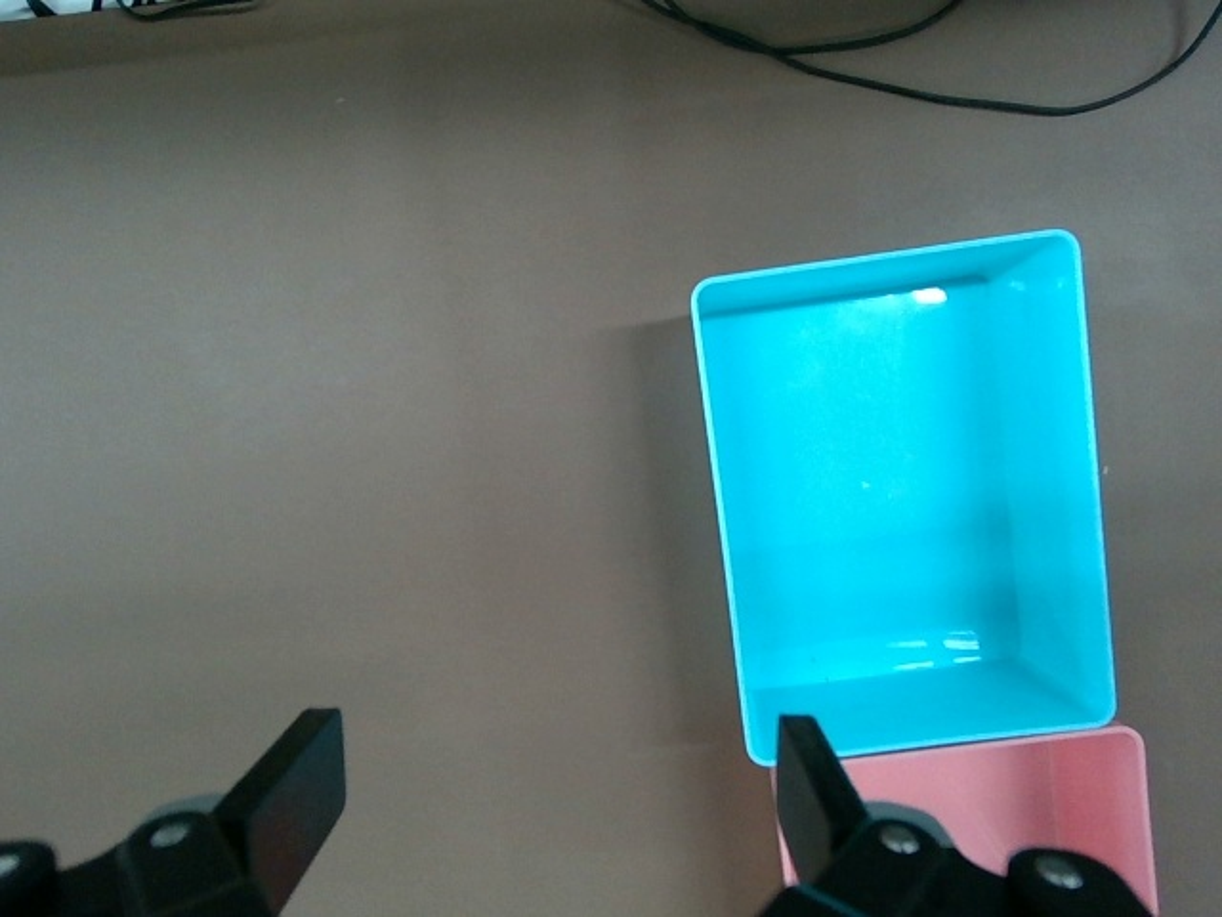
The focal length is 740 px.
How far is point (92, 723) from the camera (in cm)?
60.3
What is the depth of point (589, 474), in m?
0.572
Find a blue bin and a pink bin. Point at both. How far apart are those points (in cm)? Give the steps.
Blue bin: pixel (902, 419), depth ≈ 56.1 cm
Pink bin: pixel (1066, 791), depth ≈ 56.9 cm
Offset in the image plane ≈ 31.8 cm
Depth offset = 56.9 − 56.1 = 0.8 cm
Straight-line distance = √(offset in the image plane² + depth offset²) = √(31.8² + 0.8²) = 31.8 cm
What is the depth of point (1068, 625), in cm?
50.7
